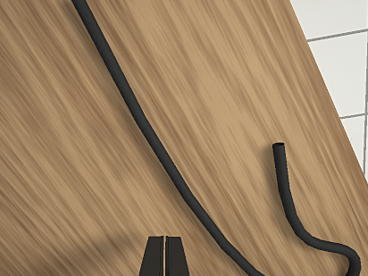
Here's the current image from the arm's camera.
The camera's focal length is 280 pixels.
Relative to the camera, is pixel (272, 166) nearer than pixel (171, 10)?
no
Pixel (112, 99) from pixel (154, 73), distance, in centimetres?
2.6 centimetres
Depth reading at pixel (154, 73), in centimetres?
14.2 centimetres
Along the viewing direction, how far away is pixel (349, 30), in centimetres?
14.3 centimetres
Estimate the distance from the camera to pixel (319, 85). In centimetres, please.
14.7 centimetres
What depth would a depth sensor at the camera report for pixel (148, 62), in centimetres?
14.1 centimetres
Pixel (112, 99): less than 20 centimetres from camera?
yes
